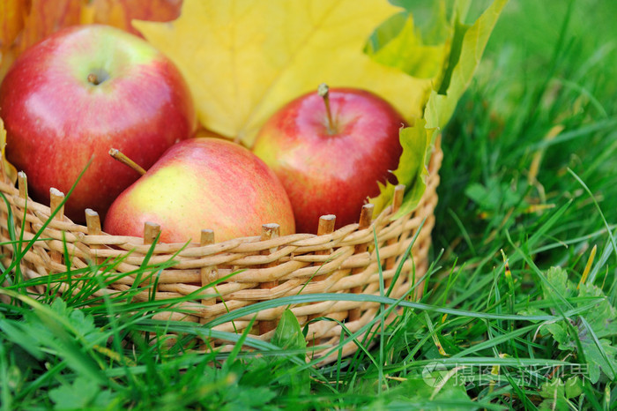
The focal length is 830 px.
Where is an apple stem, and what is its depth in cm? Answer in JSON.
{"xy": [326, 101], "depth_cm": 38.3}
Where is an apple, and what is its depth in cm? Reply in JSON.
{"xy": [202, 194], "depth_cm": 33.9}
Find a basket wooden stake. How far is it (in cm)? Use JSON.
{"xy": [360, 250], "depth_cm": 34.4}
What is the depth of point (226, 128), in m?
0.439
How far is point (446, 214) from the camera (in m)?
0.456
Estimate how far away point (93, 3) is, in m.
0.427
